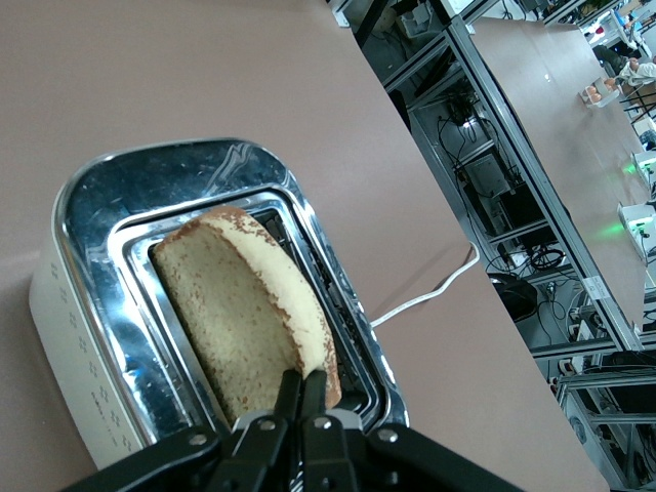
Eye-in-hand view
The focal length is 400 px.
The range from the camera to the bread @ column 241, row 318 is 7 in.
distance from the point at column 612, row 316 to the bread @ column 241, row 318 is roughly 56 in
From where the picture was taken, the point at column 476, row 426 is about 23 in away.
The distance between the lens and the point at column 126, row 195 is 8 in.
The distance between the lens and the point at column 92, row 95 is 15 in.
Seen from the camera, the point at column 29, row 56 lies at a depth of 14 in.
Of the point at column 429, row 295 and the point at column 612, row 316, the more distant from the viewpoint is the point at column 612, row 316.
